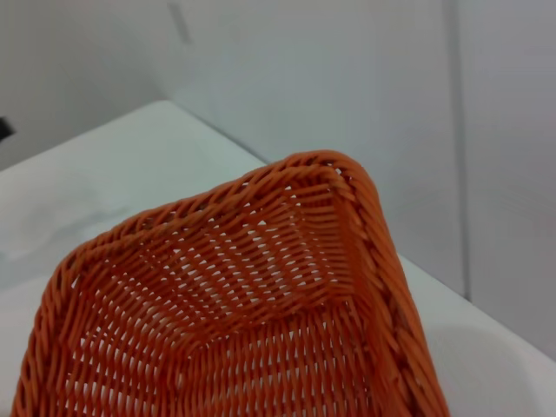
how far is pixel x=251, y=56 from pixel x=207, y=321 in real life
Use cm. About 23.6 cm, straight-line.
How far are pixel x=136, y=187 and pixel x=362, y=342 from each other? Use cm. Roughly 35.4 cm.
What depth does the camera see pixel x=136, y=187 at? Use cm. Around 60.7 cm.
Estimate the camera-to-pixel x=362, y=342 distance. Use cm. Close to 35.8 cm.
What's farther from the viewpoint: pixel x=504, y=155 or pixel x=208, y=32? Pixel x=208, y=32 lies farther out.
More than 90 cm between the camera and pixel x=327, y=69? No.
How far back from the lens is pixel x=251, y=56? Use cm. Approximately 47.2 cm.
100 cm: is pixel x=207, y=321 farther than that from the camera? No.
